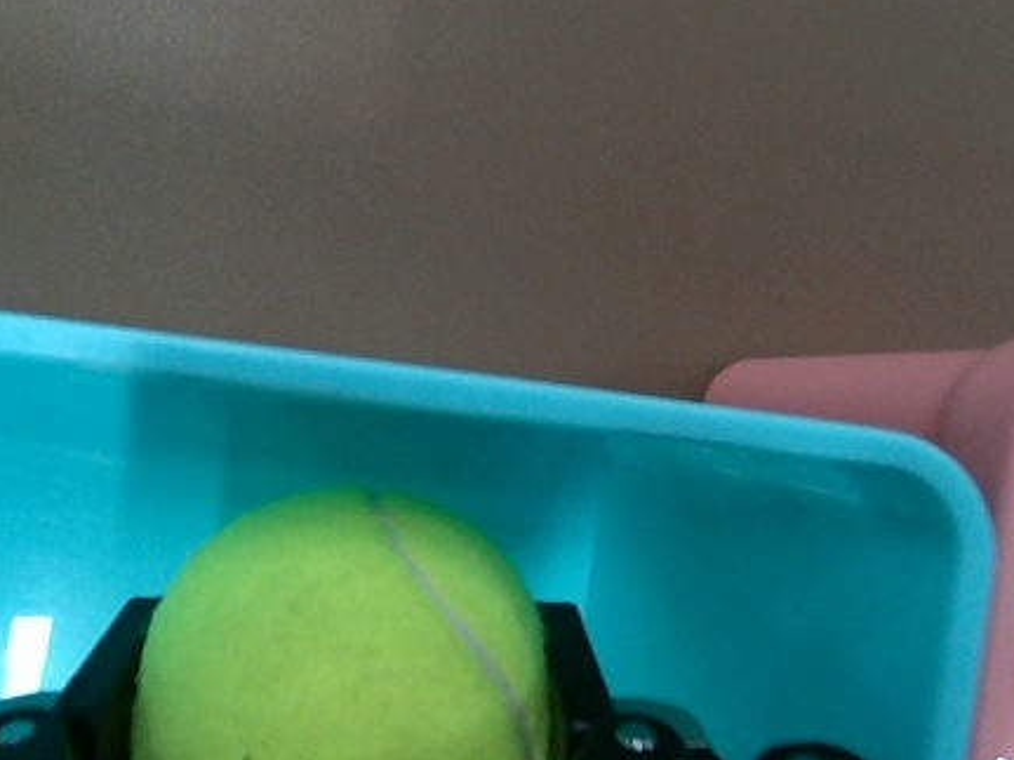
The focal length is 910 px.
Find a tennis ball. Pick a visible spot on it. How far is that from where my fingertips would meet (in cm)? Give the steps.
Where the fingertips would meet: pixel (357, 646), depth: about 16.4 cm
Tennis ball: pixel (342, 700), depth: about 11.5 cm
Forward = object depth - fingertip depth = 11.5 - 16.4 = -4.9 cm
Right of the fingertips: about 0.1 cm
Down from the fingertips: about -1.1 cm
Distance = sqrt(forward^2 + right^2 + down^2) = sqrt((-4.9)^2 + 0.1^2 + (-1.1)^2) = 5.0 cm
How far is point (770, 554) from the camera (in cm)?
14.0
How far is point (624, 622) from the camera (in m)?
0.182
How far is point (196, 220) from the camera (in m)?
0.191
